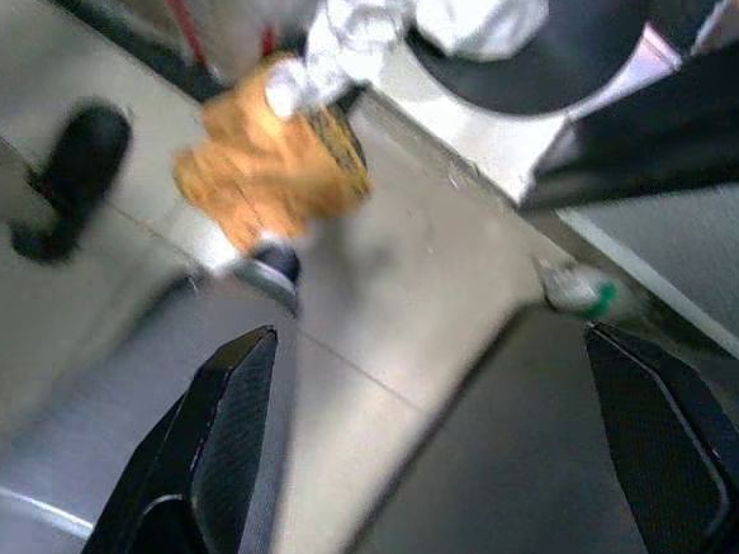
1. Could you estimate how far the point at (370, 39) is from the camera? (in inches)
21.9 in
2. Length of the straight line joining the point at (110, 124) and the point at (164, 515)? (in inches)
24.3 in
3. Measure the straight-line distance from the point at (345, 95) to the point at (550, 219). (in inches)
11.5 in
